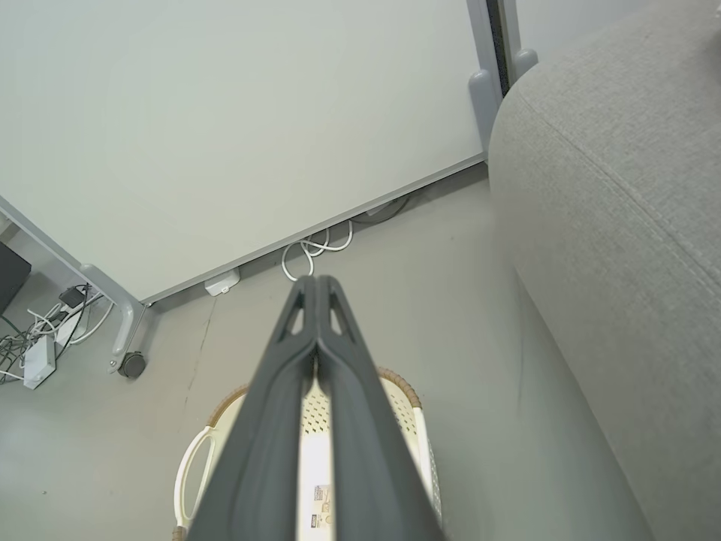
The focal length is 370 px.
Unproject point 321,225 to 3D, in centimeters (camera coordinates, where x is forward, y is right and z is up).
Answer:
(84.0, -9.1, 10.3)

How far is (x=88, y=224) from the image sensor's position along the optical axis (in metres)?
0.748

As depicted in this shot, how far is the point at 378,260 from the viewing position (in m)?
0.800

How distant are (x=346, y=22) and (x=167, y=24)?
0.285 metres

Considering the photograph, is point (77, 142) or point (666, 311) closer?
point (666, 311)

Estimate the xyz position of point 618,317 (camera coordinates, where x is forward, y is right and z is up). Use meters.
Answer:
(0.253, 0.167, -0.031)

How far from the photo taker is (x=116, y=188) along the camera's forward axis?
0.702 metres

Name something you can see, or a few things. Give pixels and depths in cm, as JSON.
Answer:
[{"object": "basket", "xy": [399, 383], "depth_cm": 41.5}]

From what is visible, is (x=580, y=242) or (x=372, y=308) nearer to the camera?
(x=580, y=242)

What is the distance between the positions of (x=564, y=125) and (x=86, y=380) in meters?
1.177

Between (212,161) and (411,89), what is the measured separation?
40.0 centimetres

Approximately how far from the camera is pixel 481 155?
0.782 metres

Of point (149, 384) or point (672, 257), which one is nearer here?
point (672, 257)

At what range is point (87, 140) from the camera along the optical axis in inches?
24.72

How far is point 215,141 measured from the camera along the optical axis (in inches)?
26.47

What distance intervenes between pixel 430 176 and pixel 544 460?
0.550m

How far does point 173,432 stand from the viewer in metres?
0.690

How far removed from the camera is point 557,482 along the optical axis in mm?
439
